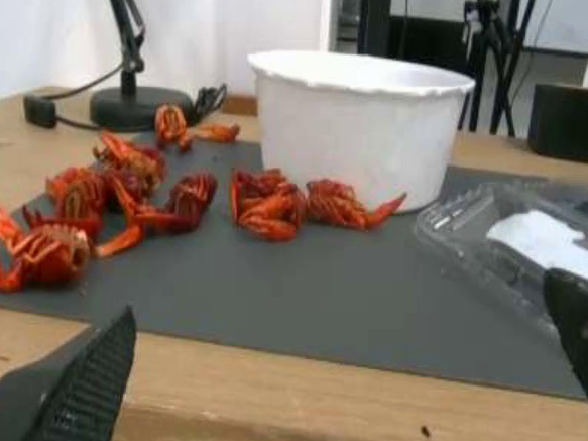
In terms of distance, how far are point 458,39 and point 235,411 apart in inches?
103.68

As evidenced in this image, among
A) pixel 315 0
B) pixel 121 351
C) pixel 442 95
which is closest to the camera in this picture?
pixel 121 351

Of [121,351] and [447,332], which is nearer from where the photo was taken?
[121,351]

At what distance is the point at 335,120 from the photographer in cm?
41.8

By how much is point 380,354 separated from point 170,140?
0.386m

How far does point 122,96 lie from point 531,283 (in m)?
0.574

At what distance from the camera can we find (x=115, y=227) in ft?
1.274

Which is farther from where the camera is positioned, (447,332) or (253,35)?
(253,35)

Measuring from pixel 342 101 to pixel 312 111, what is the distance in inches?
1.09

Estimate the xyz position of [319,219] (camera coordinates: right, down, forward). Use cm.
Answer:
(2.2, 0.0, 42.8)

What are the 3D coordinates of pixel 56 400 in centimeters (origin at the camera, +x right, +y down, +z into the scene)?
(-4.1, 2.3, 8.4)

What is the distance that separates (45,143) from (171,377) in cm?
42.9

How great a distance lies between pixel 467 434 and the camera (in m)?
0.228

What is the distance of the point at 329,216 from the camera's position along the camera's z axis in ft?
1.390

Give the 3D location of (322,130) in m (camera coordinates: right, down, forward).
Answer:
(0.024, -0.056, 0.424)

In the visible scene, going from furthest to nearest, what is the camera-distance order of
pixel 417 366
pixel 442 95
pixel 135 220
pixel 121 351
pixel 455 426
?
pixel 442 95, pixel 135 220, pixel 417 366, pixel 455 426, pixel 121 351

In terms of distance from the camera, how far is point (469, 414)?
239mm

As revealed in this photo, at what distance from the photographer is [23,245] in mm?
295

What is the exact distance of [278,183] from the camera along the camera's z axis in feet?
1.412

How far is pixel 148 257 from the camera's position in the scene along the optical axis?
35.1cm

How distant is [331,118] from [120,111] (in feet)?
1.156

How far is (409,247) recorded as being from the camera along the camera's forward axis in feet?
1.314

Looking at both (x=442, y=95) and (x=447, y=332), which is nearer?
(x=447, y=332)
